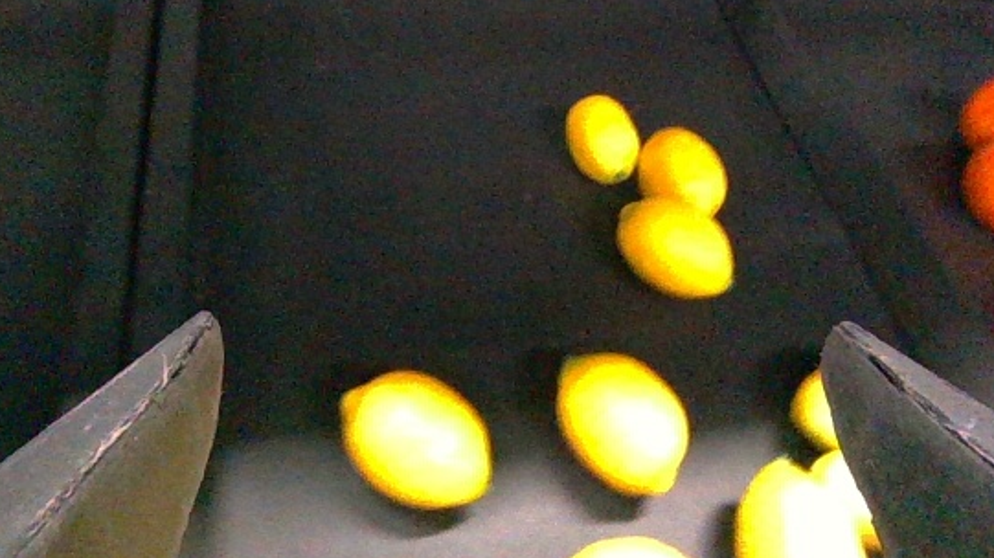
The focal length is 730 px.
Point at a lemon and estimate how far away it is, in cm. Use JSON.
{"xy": [414, 437], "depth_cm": 39.1}
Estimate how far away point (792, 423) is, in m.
0.489
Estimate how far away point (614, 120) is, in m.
0.606
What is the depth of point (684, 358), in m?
0.516
